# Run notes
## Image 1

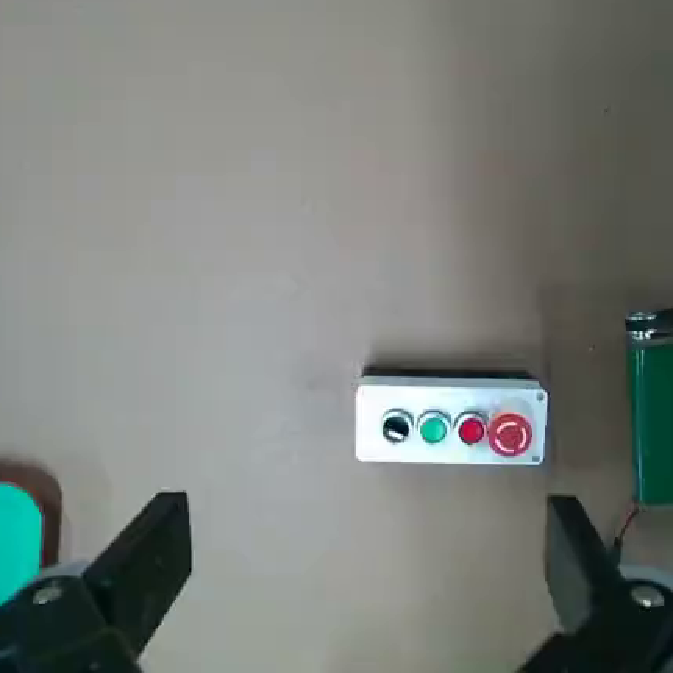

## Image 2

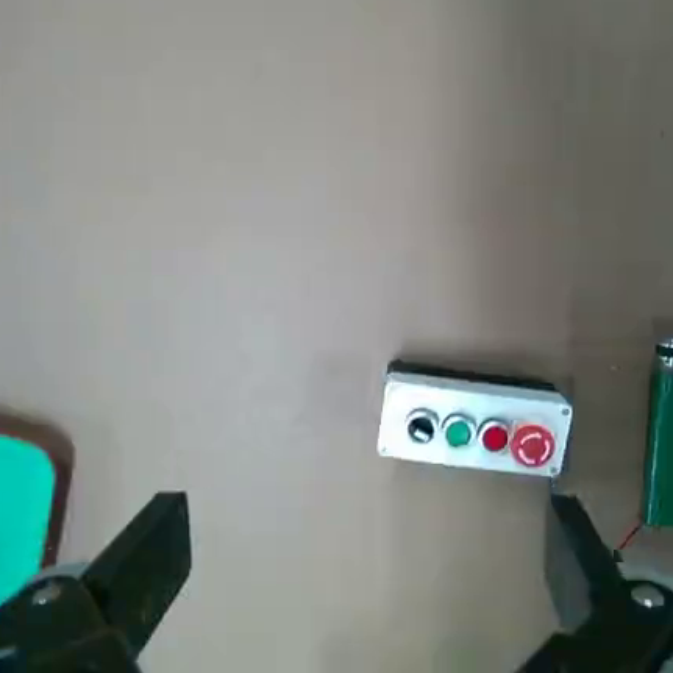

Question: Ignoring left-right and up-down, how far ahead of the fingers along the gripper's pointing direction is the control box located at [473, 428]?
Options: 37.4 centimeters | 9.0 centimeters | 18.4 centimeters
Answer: 37.4 centimeters

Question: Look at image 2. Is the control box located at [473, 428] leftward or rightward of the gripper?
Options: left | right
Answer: right

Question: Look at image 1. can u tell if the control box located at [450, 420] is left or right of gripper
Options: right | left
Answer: right

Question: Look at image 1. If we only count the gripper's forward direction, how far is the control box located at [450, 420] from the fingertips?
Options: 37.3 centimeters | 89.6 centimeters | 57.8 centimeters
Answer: 37.3 centimeters

